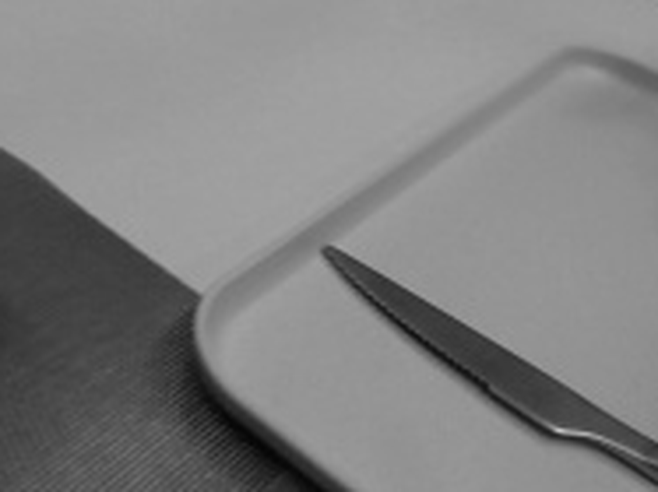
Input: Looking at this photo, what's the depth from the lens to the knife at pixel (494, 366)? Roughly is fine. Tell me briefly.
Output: Looks like 25 cm.
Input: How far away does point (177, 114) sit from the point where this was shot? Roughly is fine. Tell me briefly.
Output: Looks like 33 cm.
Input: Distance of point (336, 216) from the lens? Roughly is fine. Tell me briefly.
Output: 28 cm from the camera.
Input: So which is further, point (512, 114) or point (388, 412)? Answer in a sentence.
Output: Point (512, 114) sits farther back.
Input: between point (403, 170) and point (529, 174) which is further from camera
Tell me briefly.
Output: Point (529, 174), by depth.
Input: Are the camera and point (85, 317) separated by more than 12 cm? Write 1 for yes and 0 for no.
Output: 1
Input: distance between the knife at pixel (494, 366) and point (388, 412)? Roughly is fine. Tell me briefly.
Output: Approximately 4 cm.
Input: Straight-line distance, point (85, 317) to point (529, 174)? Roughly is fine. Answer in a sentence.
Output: That's roughly 22 cm.
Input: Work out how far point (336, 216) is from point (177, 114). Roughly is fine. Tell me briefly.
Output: Straight line: 10 cm.
